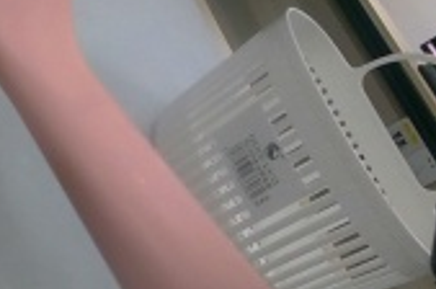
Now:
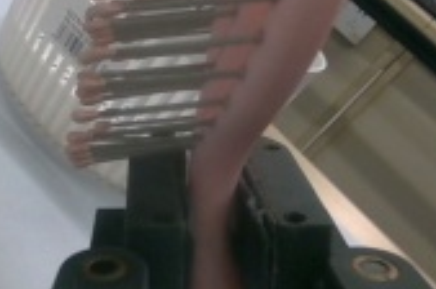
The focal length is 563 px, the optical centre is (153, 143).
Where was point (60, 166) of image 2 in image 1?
hidden
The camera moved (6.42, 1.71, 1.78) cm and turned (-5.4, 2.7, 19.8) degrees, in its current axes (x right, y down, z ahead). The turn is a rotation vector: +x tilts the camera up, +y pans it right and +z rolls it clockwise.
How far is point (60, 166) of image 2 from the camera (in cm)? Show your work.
Match in image 1: hidden, so can't triangulate
Depth ~ 27.3 cm
